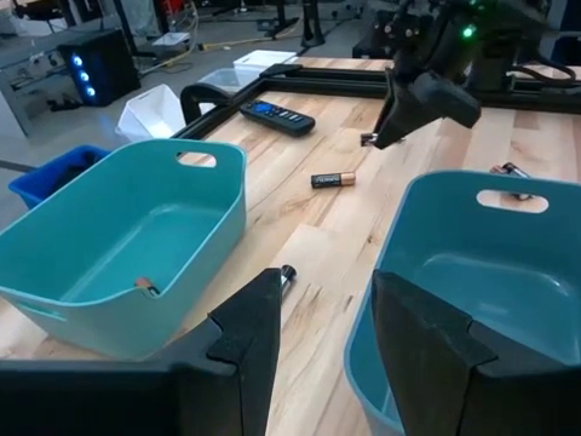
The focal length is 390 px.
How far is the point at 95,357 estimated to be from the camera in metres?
0.295

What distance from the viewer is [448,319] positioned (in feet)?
0.243

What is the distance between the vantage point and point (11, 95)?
2.994 metres

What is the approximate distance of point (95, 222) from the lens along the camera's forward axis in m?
0.374

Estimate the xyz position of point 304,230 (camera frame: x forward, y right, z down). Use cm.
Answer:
(38.9, 1.4, 1.3)

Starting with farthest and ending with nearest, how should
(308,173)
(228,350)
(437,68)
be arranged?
(308,173) → (437,68) → (228,350)

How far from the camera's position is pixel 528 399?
0.153 feet

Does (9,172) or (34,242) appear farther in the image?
(9,172)

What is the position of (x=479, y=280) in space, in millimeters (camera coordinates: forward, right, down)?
(308, 150, 49)

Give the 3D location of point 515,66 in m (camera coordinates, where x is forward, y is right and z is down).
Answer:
(0.531, 0.306, -0.207)

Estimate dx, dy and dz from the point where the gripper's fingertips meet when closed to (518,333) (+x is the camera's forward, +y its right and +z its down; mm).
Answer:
(158, 147, 60)

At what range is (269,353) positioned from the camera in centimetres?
8.2

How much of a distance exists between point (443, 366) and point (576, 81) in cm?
64.5

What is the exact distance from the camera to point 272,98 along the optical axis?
68.0 centimetres

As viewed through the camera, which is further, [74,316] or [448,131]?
[448,131]

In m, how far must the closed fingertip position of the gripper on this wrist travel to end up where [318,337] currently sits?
0.193

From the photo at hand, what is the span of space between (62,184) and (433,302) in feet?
7.538

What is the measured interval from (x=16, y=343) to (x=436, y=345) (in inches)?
14.21

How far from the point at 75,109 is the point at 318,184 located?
3715mm

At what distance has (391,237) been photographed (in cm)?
25.3

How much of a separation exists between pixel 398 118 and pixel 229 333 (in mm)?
367

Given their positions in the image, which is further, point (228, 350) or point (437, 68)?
point (437, 68)

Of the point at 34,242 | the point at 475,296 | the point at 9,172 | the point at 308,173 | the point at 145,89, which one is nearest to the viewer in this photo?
the point at 475,296

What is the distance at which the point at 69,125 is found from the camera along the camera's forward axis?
320.5 centimetres

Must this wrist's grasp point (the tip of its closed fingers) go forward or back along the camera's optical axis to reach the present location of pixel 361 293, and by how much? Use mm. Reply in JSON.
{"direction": "forward", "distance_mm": 208}

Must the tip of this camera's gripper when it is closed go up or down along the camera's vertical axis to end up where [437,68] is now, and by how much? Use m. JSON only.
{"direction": "up", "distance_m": 0.154}

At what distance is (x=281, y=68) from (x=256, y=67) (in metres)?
2.130
